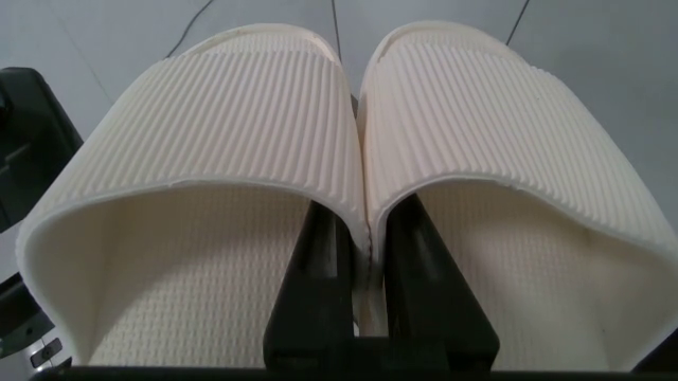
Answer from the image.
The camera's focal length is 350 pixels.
From the viewpoint of this photo, the surface at (517, 37) is 41cm away.
From the viewpoint of this photo, the surface at (423, 65) is 12cm away.
The surface at (517, 37) and the surface at (423, 65) sit about 37cm from each other.
